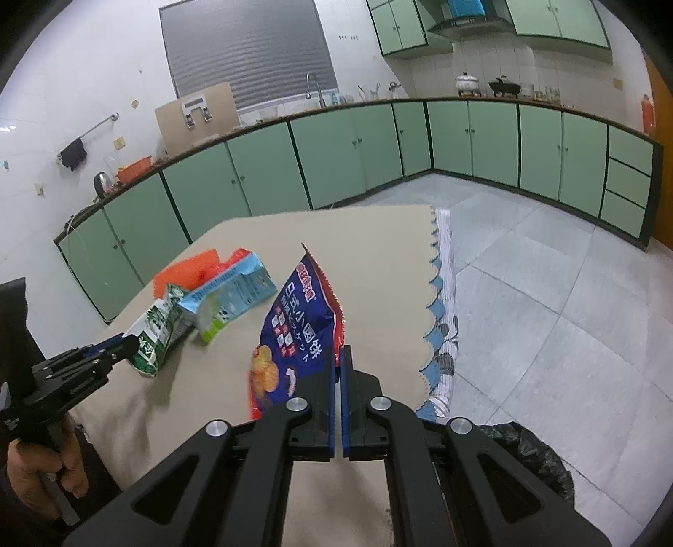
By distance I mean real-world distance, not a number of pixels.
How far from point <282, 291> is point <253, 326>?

Approx. 12 cm

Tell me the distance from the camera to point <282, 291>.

Approx. 18 cm

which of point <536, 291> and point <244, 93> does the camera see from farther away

Point <244, 93>

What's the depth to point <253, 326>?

Approx. 28 cm

